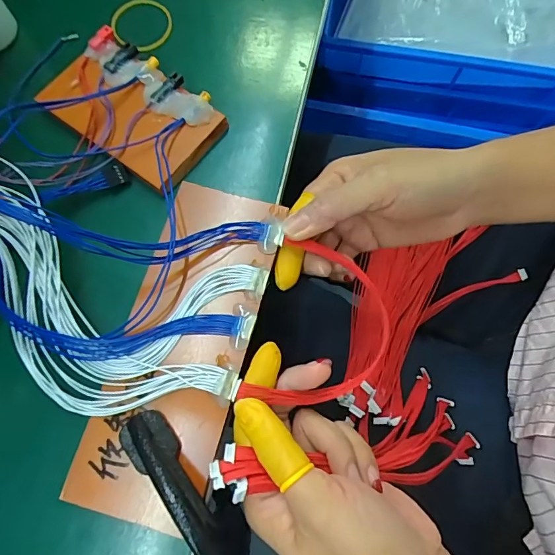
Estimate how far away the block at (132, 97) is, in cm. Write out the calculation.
Opposite edges: (72, 62), (204, 155)
Real span ≈ 11.3 cm
Apparent span = √((204 - 72)² + (155 - 62)²) = 161 px
Focal length ≈ 430 px
Depth = focal length · real span / apparent span = 430 · 11.3 / 161 = 30.2 cm
